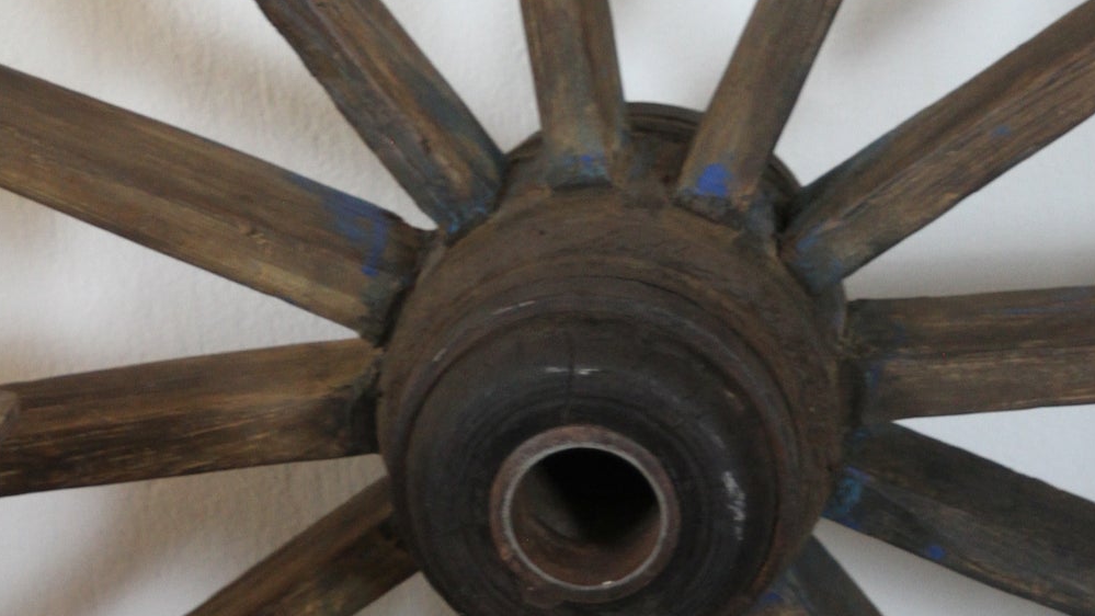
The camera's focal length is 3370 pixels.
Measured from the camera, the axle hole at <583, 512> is 197.6 centimeters away.
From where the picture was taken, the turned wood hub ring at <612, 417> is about 188.1 centimeters away.
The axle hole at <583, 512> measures 9.7 centimeters across.
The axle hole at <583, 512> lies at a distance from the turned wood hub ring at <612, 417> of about 11.6 centimeters.
